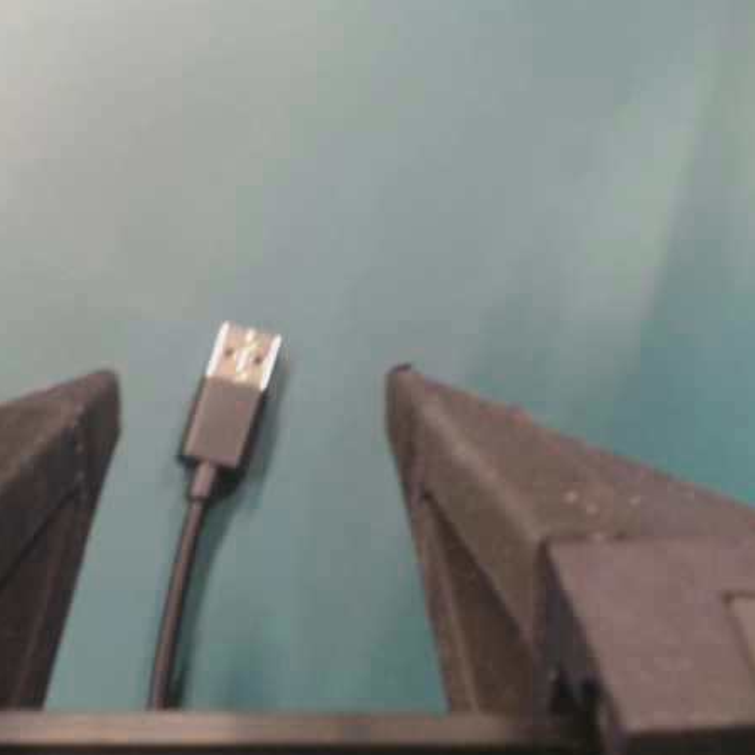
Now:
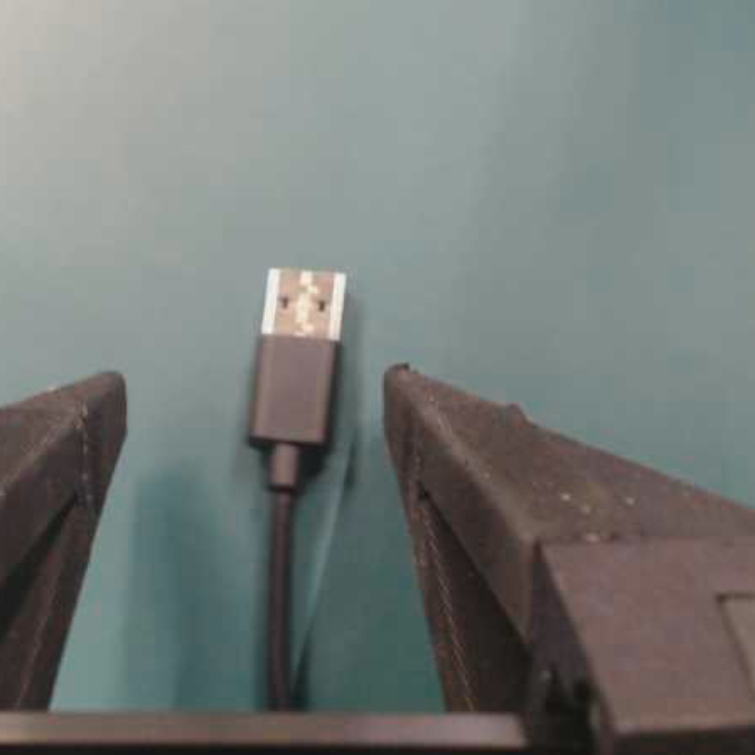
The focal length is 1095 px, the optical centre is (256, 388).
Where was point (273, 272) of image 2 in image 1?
[225, 325]
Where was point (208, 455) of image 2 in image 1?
[141, 465]
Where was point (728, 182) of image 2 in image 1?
[601, 325]
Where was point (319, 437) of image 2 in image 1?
[237, 463]
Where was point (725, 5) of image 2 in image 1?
[624, 186]
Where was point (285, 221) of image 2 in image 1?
[241, 288]
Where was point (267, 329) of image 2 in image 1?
[209, 372]
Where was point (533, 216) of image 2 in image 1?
[442, 322]
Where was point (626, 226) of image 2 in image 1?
[514, 344]
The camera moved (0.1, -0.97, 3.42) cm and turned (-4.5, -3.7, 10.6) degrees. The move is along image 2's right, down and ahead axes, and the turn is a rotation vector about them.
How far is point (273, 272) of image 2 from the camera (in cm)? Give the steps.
In image 1: (225, 325)
Lens distortion: small
Without the rotation = (225, 325) rotated by (4.5, 3.7, -10.6) degrees = (276, 239)
Parallax in y = 239 − 272 = -33 px
Pixels from centre = 239 − 388 = -149 px
Depth = (focal length × move down − pixels from centre × move ahead) / parallax = (1095 × (-0.97) − (-149) × 3.42) / (-33) = (-1062.15 − (-509.58)) / (-33) = -552.57 / (-33) = 16.7 cm
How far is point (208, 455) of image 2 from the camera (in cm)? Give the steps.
In image 1: (141, 465)
Lens distortion: small
Without the rotation = (141, 465) rotated by (4.5, 3.7, -10.6) degrees = (220, 392)
Parallax in y = 392 − 455 = -63 px
Pixels from centre = 392 − 388 = 4 px
Depth = (focal length × move down − pixels from centre × move ahead) / parallax = (1095 × (-0.97) − 4 × 3.42) / (-63) = (-1062.15 − 13.68) / (-63) = -1075.83 / (-63) = 17.1 cm
